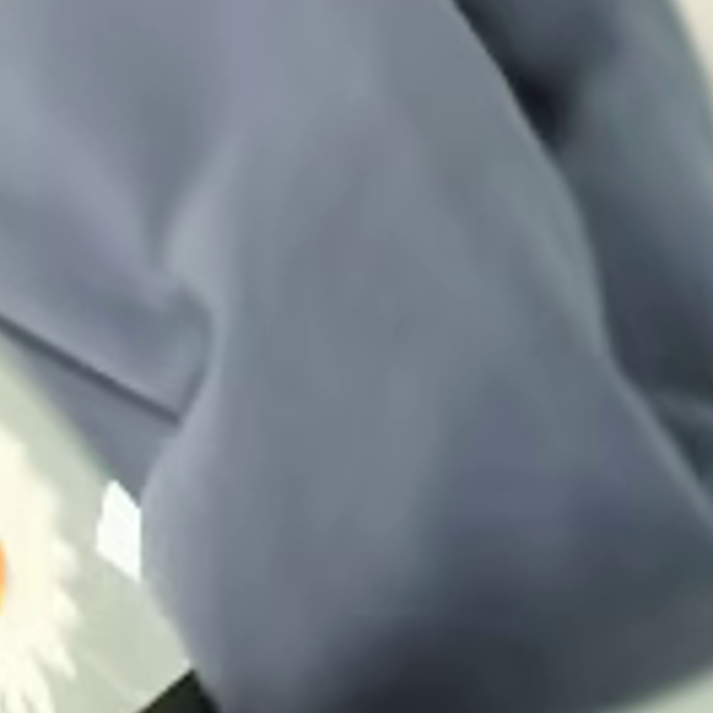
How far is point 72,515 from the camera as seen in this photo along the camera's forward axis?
0.401 meters

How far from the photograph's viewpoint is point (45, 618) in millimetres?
426

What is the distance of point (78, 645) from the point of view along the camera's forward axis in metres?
0.414

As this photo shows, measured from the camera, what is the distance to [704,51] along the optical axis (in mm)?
235

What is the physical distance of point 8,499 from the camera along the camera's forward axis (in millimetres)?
427
